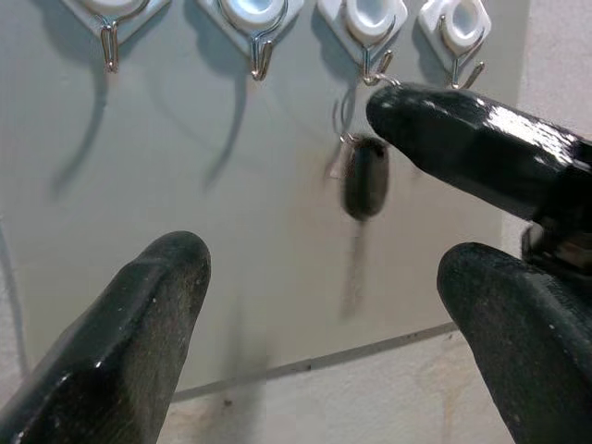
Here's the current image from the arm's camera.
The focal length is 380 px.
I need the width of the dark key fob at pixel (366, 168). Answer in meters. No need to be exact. It measures about 0.02 meters.
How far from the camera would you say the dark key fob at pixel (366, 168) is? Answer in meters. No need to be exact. Maybe 0.15 meters.
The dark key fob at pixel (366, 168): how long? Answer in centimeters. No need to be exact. Looks like 4 centimeters.
